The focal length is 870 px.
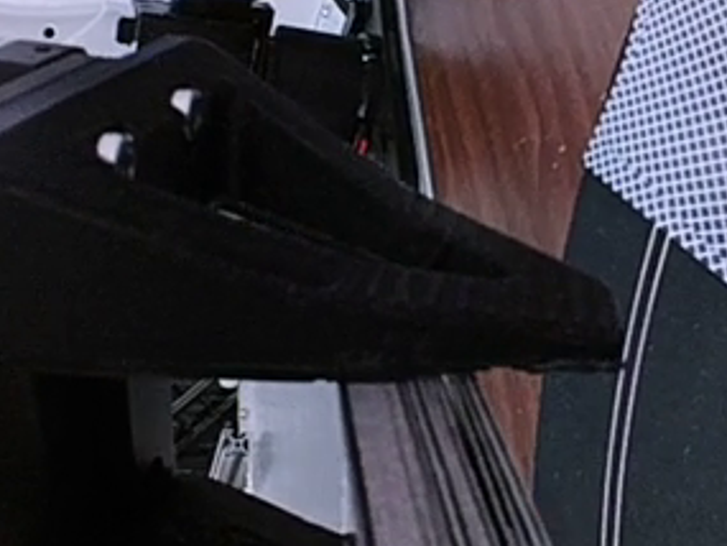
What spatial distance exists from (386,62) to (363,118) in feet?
0.110

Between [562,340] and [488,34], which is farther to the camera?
[488,34]

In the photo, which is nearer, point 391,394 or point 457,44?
point 391,394

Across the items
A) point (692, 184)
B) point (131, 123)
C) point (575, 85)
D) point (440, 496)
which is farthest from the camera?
point (575, 85)

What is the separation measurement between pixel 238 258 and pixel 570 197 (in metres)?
0.205

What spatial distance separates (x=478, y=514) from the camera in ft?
0.251

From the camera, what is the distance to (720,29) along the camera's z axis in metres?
0.195

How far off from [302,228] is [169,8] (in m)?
0.339

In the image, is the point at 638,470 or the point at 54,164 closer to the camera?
the point at 54,164

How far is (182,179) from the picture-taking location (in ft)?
0.372

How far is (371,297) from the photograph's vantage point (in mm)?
90

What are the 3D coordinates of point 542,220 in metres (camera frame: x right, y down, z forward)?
(0.061, -0.018, 0.293)

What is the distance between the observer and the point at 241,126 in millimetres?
122

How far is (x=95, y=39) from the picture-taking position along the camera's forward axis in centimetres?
40.7

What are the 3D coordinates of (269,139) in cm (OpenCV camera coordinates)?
(-1.4, -1.9, 12.1)

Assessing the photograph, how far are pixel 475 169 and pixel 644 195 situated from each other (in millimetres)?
137

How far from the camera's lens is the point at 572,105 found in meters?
0.277

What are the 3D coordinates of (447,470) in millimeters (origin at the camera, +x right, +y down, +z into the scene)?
(8, 19, 81)

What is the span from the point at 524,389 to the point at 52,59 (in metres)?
0.213

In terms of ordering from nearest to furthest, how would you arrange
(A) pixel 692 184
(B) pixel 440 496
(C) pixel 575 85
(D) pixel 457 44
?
1. (B) pixel 440 496
2. (A) pixel 692 184
3. (C) pixel 575 85
4. (D) pixel 457 44

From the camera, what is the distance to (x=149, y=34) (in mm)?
410

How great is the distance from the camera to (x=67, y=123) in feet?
0.298

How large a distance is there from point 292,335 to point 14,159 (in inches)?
1.31
